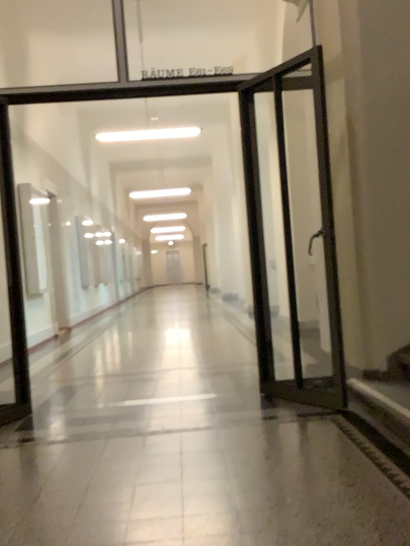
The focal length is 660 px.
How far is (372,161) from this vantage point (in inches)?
158

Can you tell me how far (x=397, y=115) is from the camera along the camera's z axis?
13.1 feet

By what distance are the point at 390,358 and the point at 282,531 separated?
2084 millimetres

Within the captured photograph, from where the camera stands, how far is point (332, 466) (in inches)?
111

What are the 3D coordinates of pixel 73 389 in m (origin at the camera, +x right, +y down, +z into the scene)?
(-0.96, 0.85, 4.84)

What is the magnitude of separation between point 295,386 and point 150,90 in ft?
7.33

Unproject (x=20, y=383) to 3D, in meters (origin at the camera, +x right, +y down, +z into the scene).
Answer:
(-1.15, 0.69, 4.12)

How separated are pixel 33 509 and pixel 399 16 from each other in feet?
11.1

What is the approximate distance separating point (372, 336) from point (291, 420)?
81cm

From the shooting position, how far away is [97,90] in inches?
180

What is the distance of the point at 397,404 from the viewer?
3152 mm

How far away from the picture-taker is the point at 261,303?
4.57 m

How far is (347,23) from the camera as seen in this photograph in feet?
13.3

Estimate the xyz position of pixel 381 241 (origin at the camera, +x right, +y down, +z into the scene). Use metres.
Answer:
(1.07, -0.19, 4.01)

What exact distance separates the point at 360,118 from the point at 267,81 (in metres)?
0.68

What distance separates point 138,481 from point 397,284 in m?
2.05

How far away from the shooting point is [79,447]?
11.2 feet

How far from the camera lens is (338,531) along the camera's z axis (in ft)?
7.06
